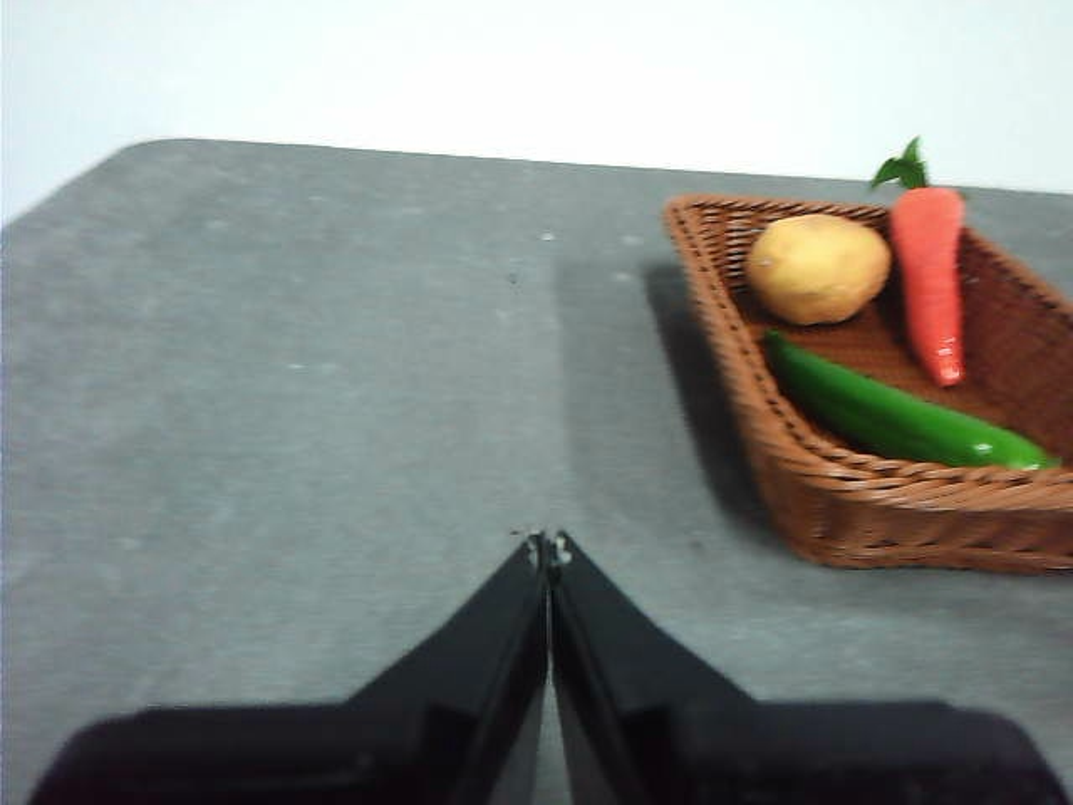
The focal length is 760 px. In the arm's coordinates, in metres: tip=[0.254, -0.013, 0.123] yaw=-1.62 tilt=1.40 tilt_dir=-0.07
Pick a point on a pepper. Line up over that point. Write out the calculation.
Pepper: pixel (897, 415)
Spot straight below the gripper: below the image
Offset right in the image ≈ 0.155 m
Offset up in the image ≈ 0.177 m
Image right, in the arm's axes = (cos(yaw), sin(yaw)) = (cos(-1.62), sin(-1.62)) = (-0.049, -0.999)
Image up, in the arm's axes = (-sin(yaw), cos(yaw)) = (0.999, -0.049)
Move = offset right × image right + offset up × image up = 0.155 × (-0.049, -0.999) + 0.177 × (0.999, -0.049) = (0.169, -0.164) m
New position = tip + move = (0.254, -0.013) + (0.169, -0.164) = (0.423, -0.177) m
Length of the move = √(0.169² + (-0.164)²) = 0.235 m
Already lined up (within 0.02 m)? 0.235 ≥ 0.02, so no
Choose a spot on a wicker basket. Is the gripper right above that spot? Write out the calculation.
Wicker basket: pixel (872, 505)
Spot straight below the gripper: below the image
Offset right in the image ≈ 0.110 m
Offset up in the image ≈ 0.096 m
Image right, in the arm's axes = (cos(yaw), sin(yaw)) = (cos(-1.62), sin(-1.62)) = (-0.049, -0.999)
Image up, in the arm's axes = (-sin(yaw), cos(yaw)) = (0.999, -0.049)
Move = offset right × image right + offset up × image up = 0.110 × (-0.049, -0.999) + 0.096 × (0.999, -0.049) = (0.091, -0.115) m
New position = tip + move = (0.254, -0.013) + (0.091, -0.115) = (0.345, -0.128) m
Length of the move = √(0.091² + (-0.115)²) = 0.147 m
Lined up (within 0.02 m)? 0.147 ≥ 0.02, so no
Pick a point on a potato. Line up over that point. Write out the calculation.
Potato: pixel (820, 267)
Spot straight below the gripper: below the image
Offset right in the image ≈ 0.151 m
Offset up in the image ≈ 0.290 m
Image right, in the arm's axes = (cos(yaw), sin(yaw)) = (cos(-1.62), sin(-1.62)) = (-0.049, -0.999)
Image up, in the arm's axes = (-sin(yaw), cos(yaw)) = (0.999, -0.049)
Move = offset right × image right + offset up × image up = 0.151 × (-0.049, -0.999) + 0.290 × (0.999, -0.049) = (0.282, -0.165) m
New position = tip + move = (0.254, -0.013) + (0.282, -0.165) = (0.536, -0.178) m
Length of the move = √(0.282² + (-0.165)²) = 0.327 m
Already lined up (within 0.02 m)? 0.327 ≥ 0.02, so no
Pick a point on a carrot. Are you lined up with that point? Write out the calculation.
Carrot: pixel (931, 277)
Spot straight below the gripper: below the image
Offset right in the image ≈ 0.219 m
Offset up in the image ≈ 0.303 m
Image right, in the arm's axes = (cos(yaw), sin(yaw)) = (cos(-1.62), sin(-1.62)) = (-0.049, -0.999)
Image up, in the arm's axes = (-sin(yaw), cos(yaw)) = (0.999, -0.049)
Move = offset right × image right + offset up × image up = 0.219 × (-0.049, -0.999) + 0.303 × (0.999, -0.049) = (0.292, -0.234) m
New position = tip + move = (0.254, -0.013) + (0.292, -0.234) = (0.546, -0.247) m
Length of the move = √(0.292² + (-0.234)²) = 0.374 m
Lined up (within 0.02 m)? 0.374 ≥ 0.02, so no
